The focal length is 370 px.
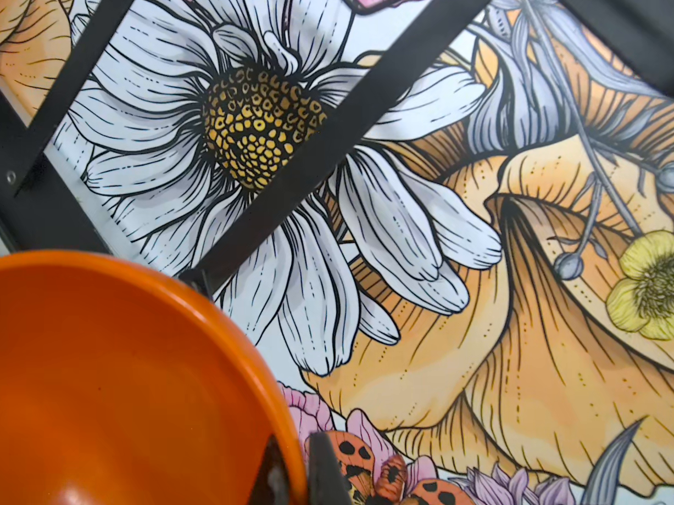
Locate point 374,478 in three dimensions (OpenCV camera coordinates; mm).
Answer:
(27, 162, 291)

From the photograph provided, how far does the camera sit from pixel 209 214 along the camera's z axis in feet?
0.893

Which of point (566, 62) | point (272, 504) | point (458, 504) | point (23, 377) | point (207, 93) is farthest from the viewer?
point (458, 504)

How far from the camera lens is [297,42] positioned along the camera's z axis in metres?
0.237

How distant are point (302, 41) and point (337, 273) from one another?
5.78 inches

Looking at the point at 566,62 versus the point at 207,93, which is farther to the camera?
the point at 207,93

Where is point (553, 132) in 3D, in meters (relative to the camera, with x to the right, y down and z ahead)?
(0.121, -0.064, 0.223)

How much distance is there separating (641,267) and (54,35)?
43.3cm

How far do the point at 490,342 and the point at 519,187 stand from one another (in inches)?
3.68

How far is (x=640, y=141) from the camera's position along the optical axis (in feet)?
0.715

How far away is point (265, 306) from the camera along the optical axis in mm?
279

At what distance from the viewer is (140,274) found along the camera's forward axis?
0.265 feet

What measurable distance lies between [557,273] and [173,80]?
0.284 m

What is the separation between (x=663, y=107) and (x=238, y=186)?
25.0cm

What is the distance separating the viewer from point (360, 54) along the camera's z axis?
232 mm

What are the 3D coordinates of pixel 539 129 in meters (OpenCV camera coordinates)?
(0.114, -0.066, 0.224)

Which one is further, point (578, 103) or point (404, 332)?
point (404, 332)

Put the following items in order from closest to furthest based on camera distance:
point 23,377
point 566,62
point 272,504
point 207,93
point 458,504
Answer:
point 272,504, point 23,377, point 566,62, point 207,93, point 458,504

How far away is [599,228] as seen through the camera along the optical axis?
229 millimetres

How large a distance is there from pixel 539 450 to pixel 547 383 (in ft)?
0.149

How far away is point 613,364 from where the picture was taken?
24.3 cm

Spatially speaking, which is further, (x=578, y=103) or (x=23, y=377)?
(x=578, y=103)

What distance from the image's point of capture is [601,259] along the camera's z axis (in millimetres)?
232
